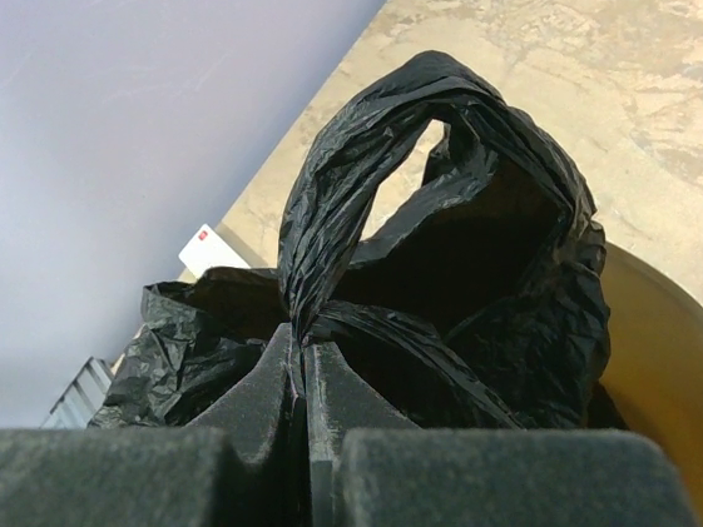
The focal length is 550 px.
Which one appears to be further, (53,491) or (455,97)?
(455,97)

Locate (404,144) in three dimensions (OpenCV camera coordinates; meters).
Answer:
(0.012, -0.029, 0.133)

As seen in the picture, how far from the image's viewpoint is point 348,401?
0.090m

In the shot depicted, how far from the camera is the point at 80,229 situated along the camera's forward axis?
24.35 inches

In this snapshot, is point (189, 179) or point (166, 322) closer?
point (166, 322)

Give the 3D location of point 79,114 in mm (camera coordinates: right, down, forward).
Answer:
(-288, -158, 557)

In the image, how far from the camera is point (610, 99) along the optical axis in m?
0.535

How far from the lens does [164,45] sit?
586 millimetres

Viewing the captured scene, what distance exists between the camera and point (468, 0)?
0.664 metres

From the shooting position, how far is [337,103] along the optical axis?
2.283 ft

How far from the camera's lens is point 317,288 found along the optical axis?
0.413 ft

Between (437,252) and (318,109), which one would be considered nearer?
(437,252)

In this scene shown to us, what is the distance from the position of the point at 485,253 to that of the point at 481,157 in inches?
1.18

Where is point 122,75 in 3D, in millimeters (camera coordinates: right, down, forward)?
(-246, -202, 569)

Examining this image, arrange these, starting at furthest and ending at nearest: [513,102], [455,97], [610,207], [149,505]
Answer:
[513,102] > [610,207] > [455,97] > [149,505]

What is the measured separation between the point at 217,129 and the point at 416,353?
602 millimetres

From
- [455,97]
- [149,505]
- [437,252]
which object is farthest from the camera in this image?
[437,252]

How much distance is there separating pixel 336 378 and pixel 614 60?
560 mm

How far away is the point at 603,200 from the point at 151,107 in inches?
18.87

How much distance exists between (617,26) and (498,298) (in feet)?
1.653

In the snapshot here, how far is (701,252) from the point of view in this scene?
0.452m

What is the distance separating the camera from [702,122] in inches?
19.35

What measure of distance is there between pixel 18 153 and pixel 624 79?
601mm
